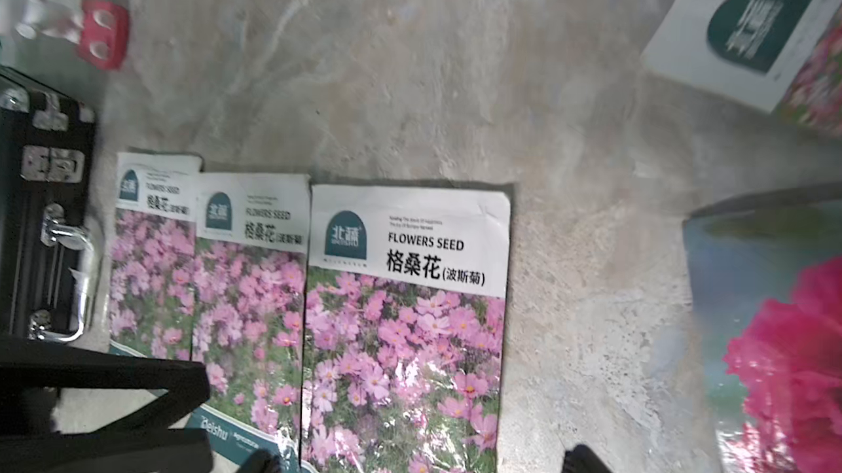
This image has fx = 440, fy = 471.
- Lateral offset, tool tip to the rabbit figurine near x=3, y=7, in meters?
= left: 0.311
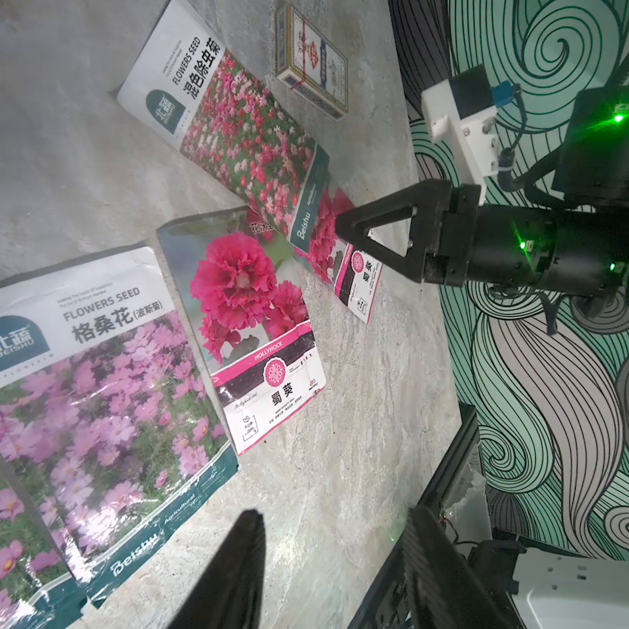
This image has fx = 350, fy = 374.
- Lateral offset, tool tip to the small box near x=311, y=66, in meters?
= left: 0.022
